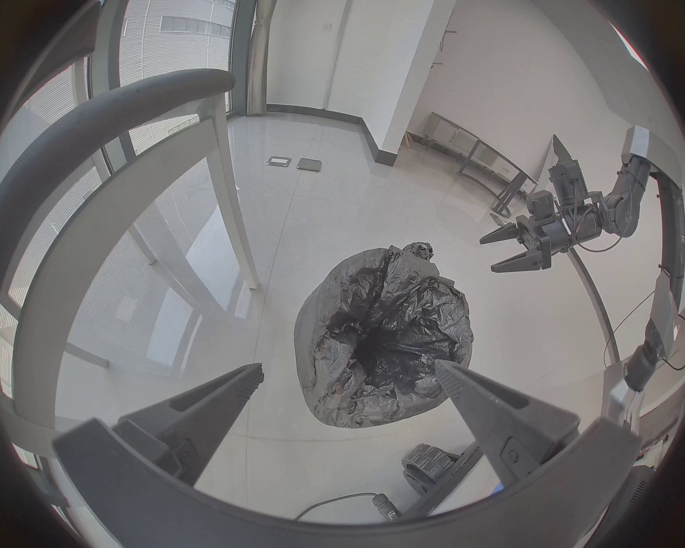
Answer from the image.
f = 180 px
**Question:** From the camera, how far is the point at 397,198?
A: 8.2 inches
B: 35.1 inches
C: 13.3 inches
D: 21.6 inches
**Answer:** B

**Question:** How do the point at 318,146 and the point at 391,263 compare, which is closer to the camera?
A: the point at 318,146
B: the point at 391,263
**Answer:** B

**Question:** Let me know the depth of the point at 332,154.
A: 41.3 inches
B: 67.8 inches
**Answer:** A

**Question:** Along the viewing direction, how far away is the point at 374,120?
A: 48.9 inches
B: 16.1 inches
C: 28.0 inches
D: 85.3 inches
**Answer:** A

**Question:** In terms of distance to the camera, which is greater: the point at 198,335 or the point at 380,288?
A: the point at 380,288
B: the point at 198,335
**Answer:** B

